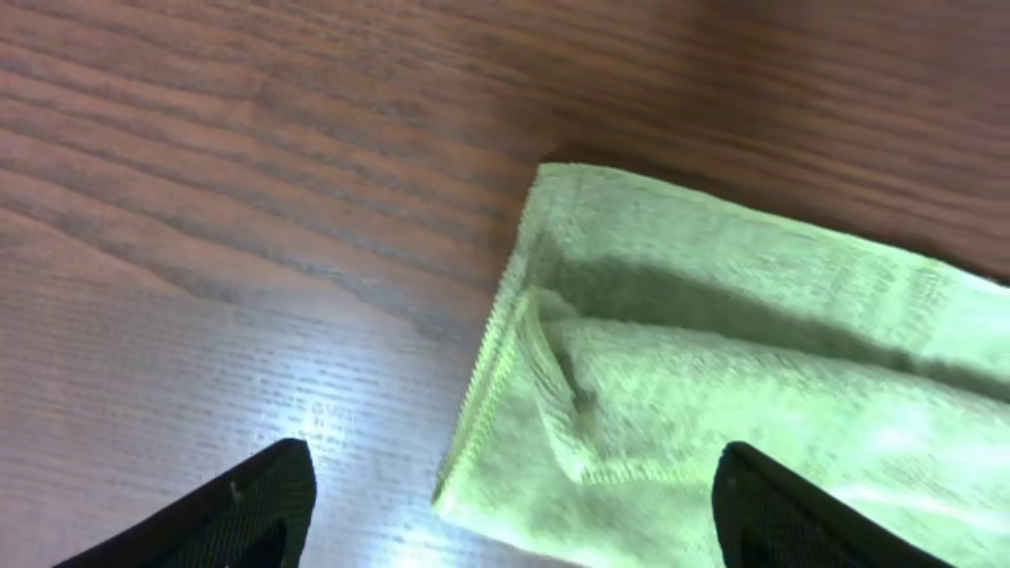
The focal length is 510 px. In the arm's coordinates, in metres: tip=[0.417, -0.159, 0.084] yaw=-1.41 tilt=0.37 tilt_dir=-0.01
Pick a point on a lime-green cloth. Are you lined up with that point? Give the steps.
Lime-green cloth: pixel (706, 324)
Where the gripper would land: (489, 357)
Gap right in the picture ≈ 0.079 m
Gap up in the picture ≈ 0.012 m
Picture right, in the arm's axes = (cos(yaw), sin(yaw)) = (cos(-1.41), sin(-1.41)) = (0.160, -0.987)
Picture up, in the arm's axes = (-sin(yaw), cos(yaw)) = (0.987, 0.160)
Move = gap right × picture right + gap up × picture up = 0.079 × (0.160, -0.987) + 0.012 × (0.987, 0.160) = (0.024, -0.076) m
Goal = tip + move = (0.417, -0.159) + (0.024, -0.076) = (0.441, -0.235) m
Distance to move = √(0.024² + (-0.076)²) = 0.080 m
Lined up (within 0.02 m)? 0.080 ≥ 0.02, so no
